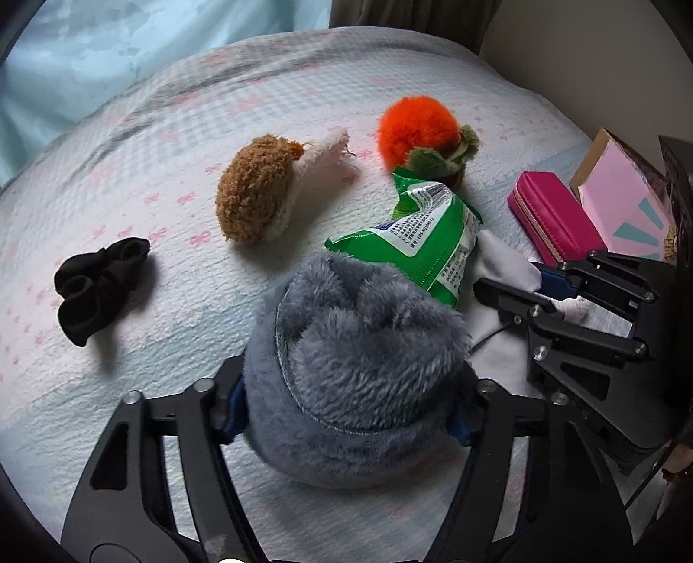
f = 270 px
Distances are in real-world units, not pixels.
point (359, 221) / point (487, 68) distance: 79 centimeters
estimated 3D distance, point (216, 120) to point (305, 365): 27 centimeters
depth reading for point (216, 120): 23 centimeters
